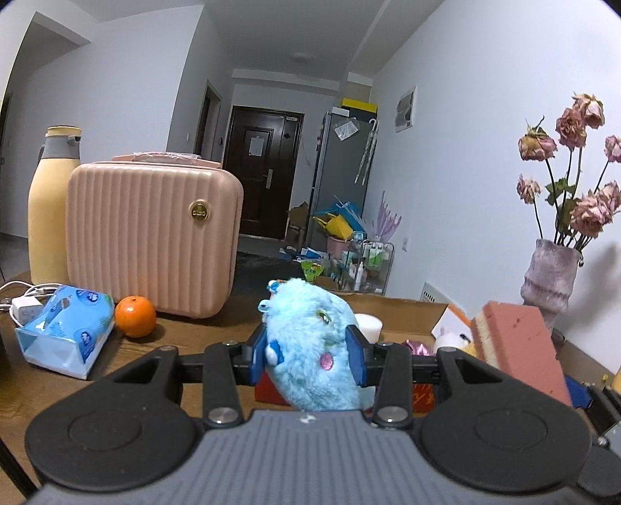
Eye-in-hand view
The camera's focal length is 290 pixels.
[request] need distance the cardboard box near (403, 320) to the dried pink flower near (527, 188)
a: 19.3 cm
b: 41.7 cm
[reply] b
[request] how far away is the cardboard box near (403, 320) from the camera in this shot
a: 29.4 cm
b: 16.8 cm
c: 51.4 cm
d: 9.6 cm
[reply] c
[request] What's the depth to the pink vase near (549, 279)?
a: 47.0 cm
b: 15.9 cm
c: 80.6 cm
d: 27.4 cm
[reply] a
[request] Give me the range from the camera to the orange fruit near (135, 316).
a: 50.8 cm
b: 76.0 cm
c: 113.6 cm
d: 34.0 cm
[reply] d
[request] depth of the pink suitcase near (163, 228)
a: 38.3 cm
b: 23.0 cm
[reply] a
